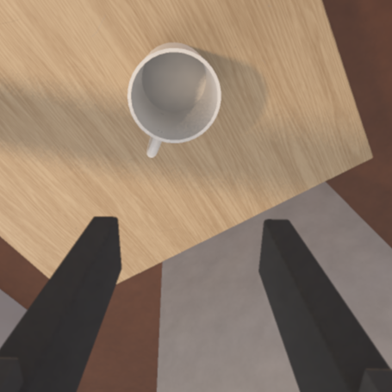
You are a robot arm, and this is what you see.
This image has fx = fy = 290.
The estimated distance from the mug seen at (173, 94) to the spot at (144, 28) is 8 cm.
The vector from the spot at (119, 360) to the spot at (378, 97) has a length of 202 cm.
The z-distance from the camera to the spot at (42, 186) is 41 cm.
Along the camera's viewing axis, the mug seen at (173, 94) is 36 cm out.
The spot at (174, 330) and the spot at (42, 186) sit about 51 cm from each other.
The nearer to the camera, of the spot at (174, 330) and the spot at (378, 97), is the spot at (174, 330).
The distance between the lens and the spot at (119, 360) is 191 cm.
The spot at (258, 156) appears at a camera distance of 41 cm.
